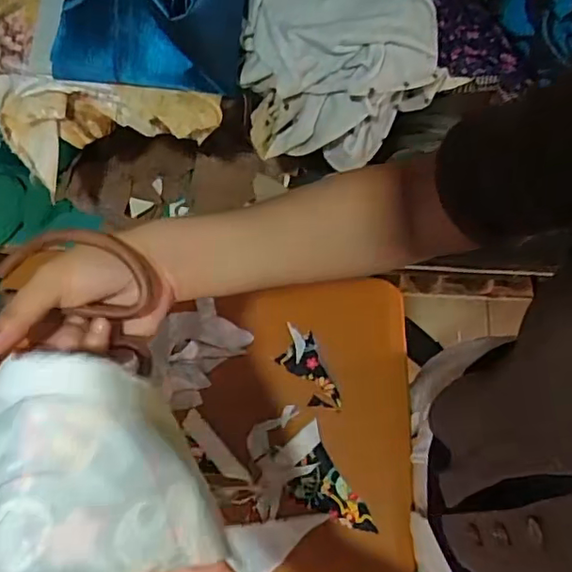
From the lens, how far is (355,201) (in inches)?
14.98

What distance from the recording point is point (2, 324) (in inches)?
11.29

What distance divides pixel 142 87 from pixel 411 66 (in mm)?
252

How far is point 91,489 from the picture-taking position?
0.25 meters

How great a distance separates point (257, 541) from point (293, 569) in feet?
0.13

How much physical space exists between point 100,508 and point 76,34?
0.45 metres

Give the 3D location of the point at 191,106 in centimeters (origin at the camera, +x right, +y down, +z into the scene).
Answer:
(-9.3, -17.6, 55.3)

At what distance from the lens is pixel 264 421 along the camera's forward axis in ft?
1.95

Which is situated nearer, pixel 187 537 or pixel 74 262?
pixel 187 537

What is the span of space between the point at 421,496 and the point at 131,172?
555mm

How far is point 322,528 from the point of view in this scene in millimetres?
550

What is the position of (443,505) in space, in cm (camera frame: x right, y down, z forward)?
(11.0, 15.4, 41.4)

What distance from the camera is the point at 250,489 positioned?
0.56 m

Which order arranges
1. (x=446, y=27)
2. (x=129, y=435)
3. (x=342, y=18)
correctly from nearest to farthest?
(x=129, y=435) → (x=342, y=18) → (x=446, y=27)

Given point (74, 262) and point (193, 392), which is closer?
point (74, 262)

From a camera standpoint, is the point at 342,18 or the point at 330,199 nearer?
the point at 330,199

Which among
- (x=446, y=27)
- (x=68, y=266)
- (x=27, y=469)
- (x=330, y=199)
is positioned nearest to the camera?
(x=27, y=469)

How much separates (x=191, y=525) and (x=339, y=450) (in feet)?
1.02

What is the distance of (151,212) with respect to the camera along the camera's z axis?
31.11 inches

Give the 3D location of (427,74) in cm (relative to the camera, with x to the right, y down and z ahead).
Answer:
(13.0, -19.5, 52.9)

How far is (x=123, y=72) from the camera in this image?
53.0cm

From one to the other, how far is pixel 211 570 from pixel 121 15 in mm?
474

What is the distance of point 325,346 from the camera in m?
0.62
